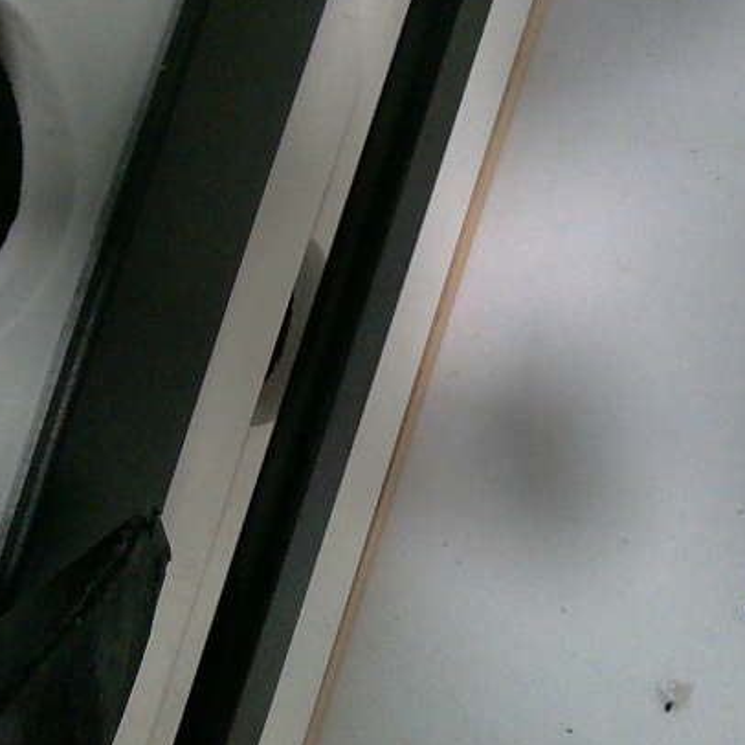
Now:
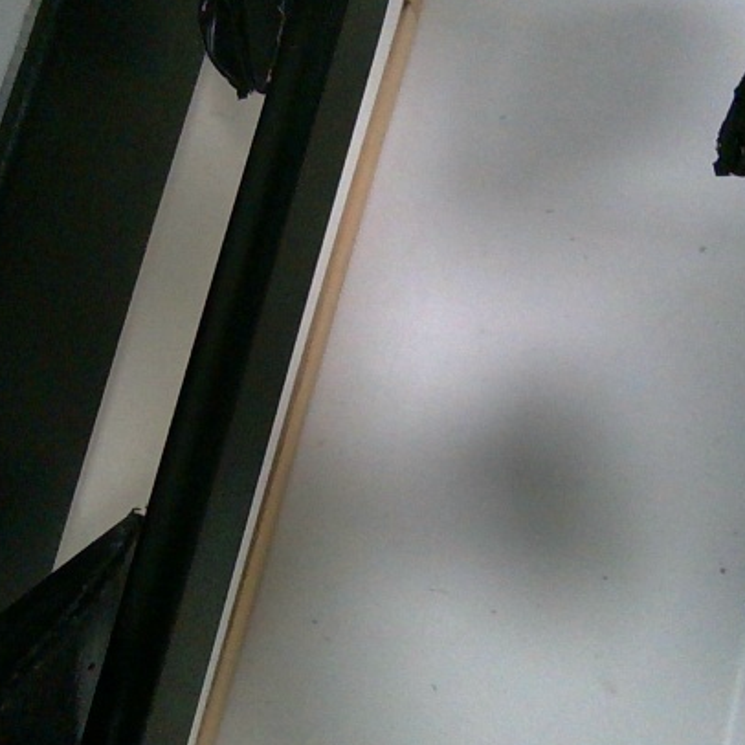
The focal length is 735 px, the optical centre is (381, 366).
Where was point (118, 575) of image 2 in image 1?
on the gripper
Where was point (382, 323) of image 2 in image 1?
[519, 259]
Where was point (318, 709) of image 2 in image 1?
[447, 626]
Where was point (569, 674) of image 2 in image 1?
[701, 602]
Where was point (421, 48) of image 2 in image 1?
out of view
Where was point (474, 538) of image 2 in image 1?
[608, 470]
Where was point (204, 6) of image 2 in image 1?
moved
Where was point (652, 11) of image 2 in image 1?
out of view
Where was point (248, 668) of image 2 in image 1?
[379, 586]
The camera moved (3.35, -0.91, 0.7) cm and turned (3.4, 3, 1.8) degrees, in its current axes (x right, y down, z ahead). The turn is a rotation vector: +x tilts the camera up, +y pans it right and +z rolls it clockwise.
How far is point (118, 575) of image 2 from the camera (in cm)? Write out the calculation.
Same point in image 1: it moves with the camera, so can't triangulate
Depth ≈ 8.8 cm
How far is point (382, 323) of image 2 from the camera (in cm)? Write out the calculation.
Same point in image 1: (519, 259)
Lens distortion: small
Corrected for the turn = (519, 259) rotated by (-3.4, -3, -1.8) degrees = (476, 300)
Shift in x = 476 - 382 = 94 px
Pixels from centre = 476 - 381 = 95 px
Depth = (focal length * move right - pixels from centre * move ahead) / shift = (735 * 3.35 - 95 * 0.7) / 94 = (2462.25 - 66.5) / 94 = 2395.75 / 94 = 25.5 cm
